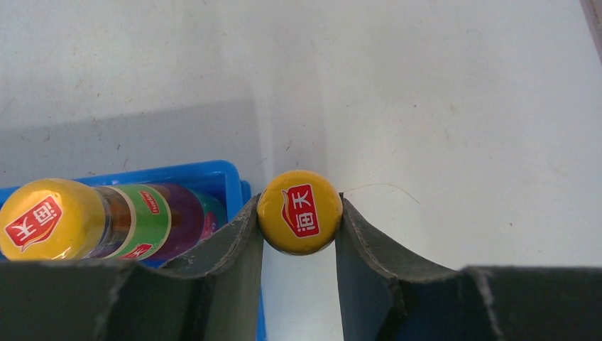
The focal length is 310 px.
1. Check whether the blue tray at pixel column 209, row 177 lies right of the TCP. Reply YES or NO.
NO
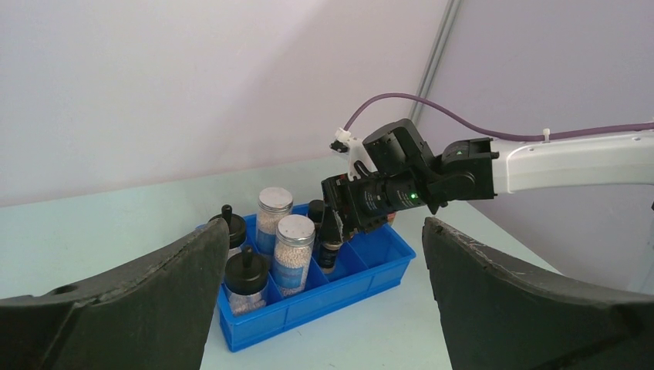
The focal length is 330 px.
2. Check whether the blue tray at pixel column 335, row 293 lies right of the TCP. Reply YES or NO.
YES
